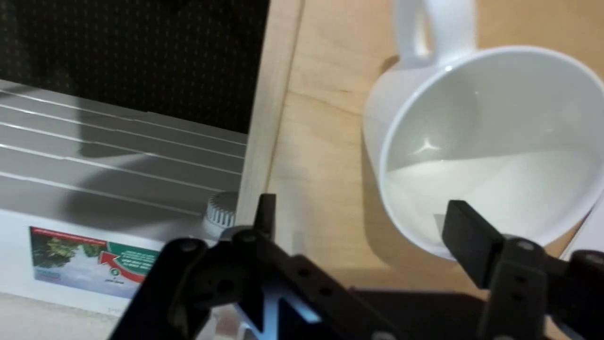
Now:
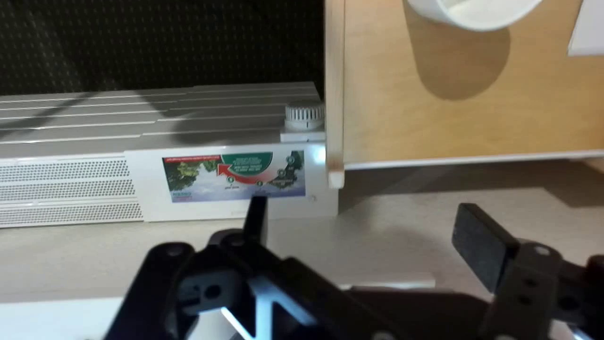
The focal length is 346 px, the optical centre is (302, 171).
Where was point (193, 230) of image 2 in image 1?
[52, 320]
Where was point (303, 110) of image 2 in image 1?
[226, 214]
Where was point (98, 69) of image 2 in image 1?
[53, 58]
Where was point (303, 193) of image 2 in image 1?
hidden
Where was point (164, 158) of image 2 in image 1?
[32, 228]
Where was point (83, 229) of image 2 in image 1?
out of view
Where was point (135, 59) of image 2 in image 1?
[98, 60]
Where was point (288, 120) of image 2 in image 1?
[207, 219]
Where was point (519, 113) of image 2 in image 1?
hidden
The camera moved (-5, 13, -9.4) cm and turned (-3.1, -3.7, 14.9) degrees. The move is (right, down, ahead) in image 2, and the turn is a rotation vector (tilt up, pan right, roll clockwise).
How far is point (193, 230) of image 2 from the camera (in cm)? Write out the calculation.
In image 1: (52, 320)
Lens distortion: small
With the camera's turn undone = (52, 320) rotated by (3.1, 3.7, -14.9) degrees = (131, 345)
Disparity in y = 345 - 230 = 115 px
Pixels from centre = 345 - 171 = 174 px
Depth = (focal length · move down - pixels from centre · move ahead) / disparity = (346 · 13 - 174 · (-9.4)) / 115 = (4498 - (-1635.6)) / 115 = 6133.6 / 115 = 53.3 cm
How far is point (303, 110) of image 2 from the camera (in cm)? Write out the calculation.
In image 1: (226, 214)
Lens distortion: small
With the camera's turn undone = (226, 214) rotated by (3.1, 3.7, -14.9) degrees = (260, 210)
Disparity in y = 210 - 110 = 100 px
Pixels from centre = 210 - 171 = 39 px
Depth = (focal length · move down - pixels from centre · move ahead) / disparity = (346 · 13 - 39 · (-9.4)) / 100 = (4498 - (-366.6)) / 100 = 4864.6 / 100 = 48.6 cm
